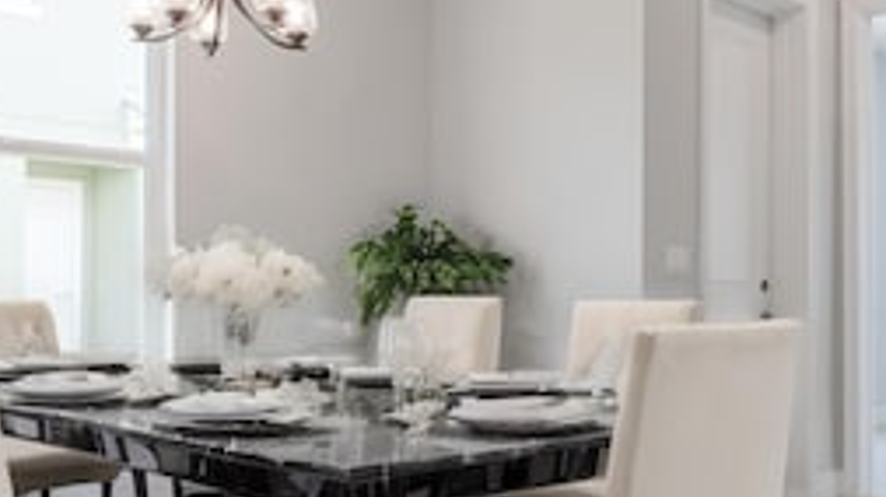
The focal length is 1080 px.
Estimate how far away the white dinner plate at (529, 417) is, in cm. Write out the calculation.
Opposite edges: (446, 415), (610, 415)
True span: about 28.3 cm
Span in pixels = 610 - 446 = 164 px
Depth = focal length * true span / span in pixels = 1080 * 28.3 / 164 = 186.4 cm
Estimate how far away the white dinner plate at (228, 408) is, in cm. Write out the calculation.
Opposite edges: (158, 407), (295, 408)
True span: about 24.0 cm
Span in pixels = sqrt((295 - 158)^2 + (408 - 407)^2) = 137 px
Depth = focal length * true span / span in pixels = 1080 * 24.0 / 137 = 189.2 cm
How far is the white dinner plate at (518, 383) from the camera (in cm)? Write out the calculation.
Opposite edges: (458, 387), (565, 383)
True span: about 23.7 cm
Span in pixels = sqrt((565 - 458)^2 + (387 - 383)^2) = 107 px
Depth = focal length * true span / span in pixels = 1080 * 23.7 / 107 = 239.2 cm
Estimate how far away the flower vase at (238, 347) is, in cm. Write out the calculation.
Opposite edges: (240, 305), (233, 381)
True span: about 16.8 cm
Span in pixels = sqrt((240 - 233)^2 + (381 - 305)^2) = 76 px
Depth = focal length * true span / span in pixels = 1080 * 16.8 / 76 = 238.7 cm
